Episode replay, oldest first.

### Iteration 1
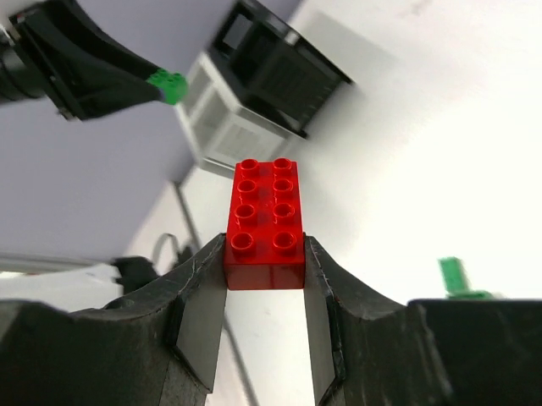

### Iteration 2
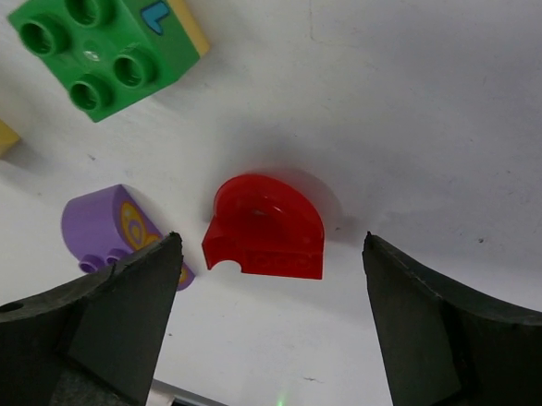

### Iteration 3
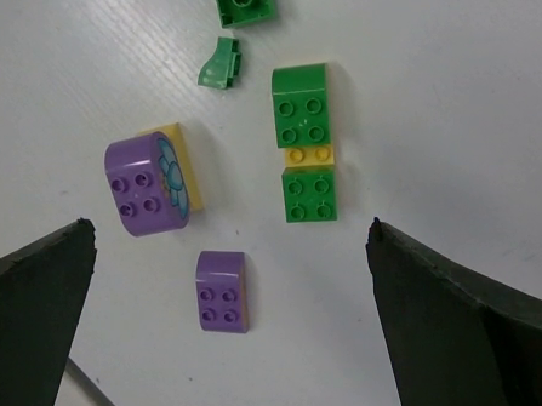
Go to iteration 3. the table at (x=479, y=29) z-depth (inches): 11
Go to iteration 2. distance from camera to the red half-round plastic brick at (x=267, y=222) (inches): 6
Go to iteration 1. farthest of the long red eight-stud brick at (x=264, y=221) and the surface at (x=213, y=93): surface at (x=213, y=93)
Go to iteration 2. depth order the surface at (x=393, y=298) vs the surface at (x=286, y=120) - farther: surface at (x=286, y=120)
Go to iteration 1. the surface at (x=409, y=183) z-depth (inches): 15
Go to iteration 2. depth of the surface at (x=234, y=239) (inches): 6
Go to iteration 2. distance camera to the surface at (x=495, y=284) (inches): 6
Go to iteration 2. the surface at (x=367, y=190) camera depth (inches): 5
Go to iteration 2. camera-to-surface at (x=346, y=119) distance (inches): 5
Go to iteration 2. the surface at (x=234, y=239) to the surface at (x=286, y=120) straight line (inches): 2
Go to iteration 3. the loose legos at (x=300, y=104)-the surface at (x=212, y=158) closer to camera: loose legos at (x=300, y=104)
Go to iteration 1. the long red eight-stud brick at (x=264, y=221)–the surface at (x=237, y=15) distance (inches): 19
